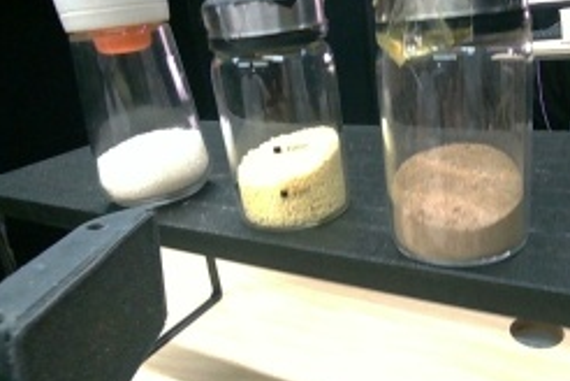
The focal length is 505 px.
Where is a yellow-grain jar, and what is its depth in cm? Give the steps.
Location: (286, 108)
Endpoints: (222, 117), (339, 100)
Size in the image = √((339 − 222)² + (117 − 100)²) = 118 px
True size ≈ 5.4 cm
Distance = focal length × true size ÷ size in the image = 505 × 5.4 ÷ 118 = 23.1 cm
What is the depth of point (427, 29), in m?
0.164
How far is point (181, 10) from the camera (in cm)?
160.8
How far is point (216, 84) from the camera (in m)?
0.227
